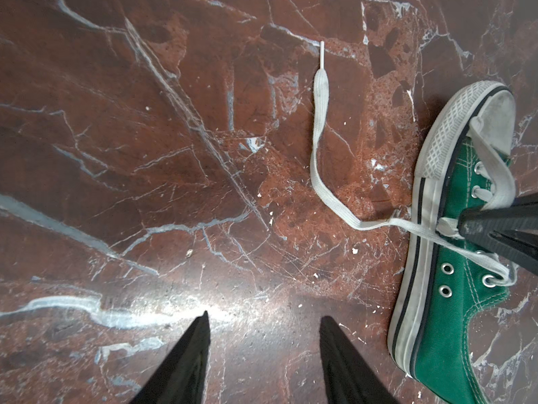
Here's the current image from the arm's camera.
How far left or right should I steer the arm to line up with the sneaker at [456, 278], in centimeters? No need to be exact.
To line the gripper up with the sneaker at [456, 278], it needs to move 16 centimeters to the right.
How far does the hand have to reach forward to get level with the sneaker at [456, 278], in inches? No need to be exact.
The remaining forward travel before the fingers are even with the sneaker at [456, 278] is 3 inches.
